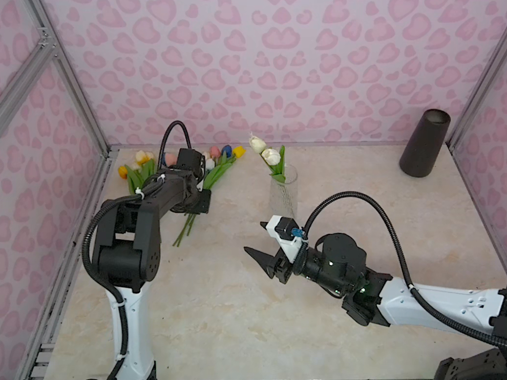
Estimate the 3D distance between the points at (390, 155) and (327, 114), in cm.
25.3
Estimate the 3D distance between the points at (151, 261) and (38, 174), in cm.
53.4
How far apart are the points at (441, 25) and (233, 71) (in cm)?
56.3
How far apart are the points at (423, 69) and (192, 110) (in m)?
0.699
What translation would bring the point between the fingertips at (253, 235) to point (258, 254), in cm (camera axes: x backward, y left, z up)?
5.1, -1.0, -2.7
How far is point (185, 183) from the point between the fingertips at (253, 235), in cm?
18.2
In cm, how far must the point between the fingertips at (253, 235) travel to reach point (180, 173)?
20.4
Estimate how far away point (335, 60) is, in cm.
103.6
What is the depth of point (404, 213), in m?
1.062
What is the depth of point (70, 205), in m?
1.070
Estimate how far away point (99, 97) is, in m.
1.104
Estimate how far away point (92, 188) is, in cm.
117.2
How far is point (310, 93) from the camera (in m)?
1.112
